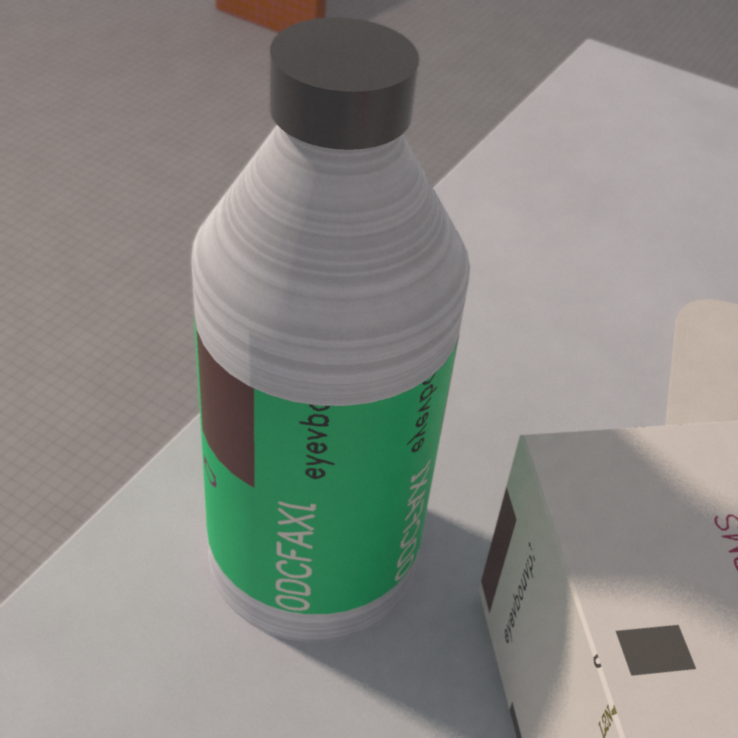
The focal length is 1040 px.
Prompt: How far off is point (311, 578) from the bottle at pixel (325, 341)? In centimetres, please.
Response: 8.8 cm

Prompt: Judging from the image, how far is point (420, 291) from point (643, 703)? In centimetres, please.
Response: 9.9 cm

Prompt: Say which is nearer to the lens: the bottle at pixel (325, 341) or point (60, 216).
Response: The bottle at pixel (325, 341)

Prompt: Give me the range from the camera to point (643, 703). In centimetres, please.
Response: 21.8 cm

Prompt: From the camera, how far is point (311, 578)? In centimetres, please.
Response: 28.4 cm

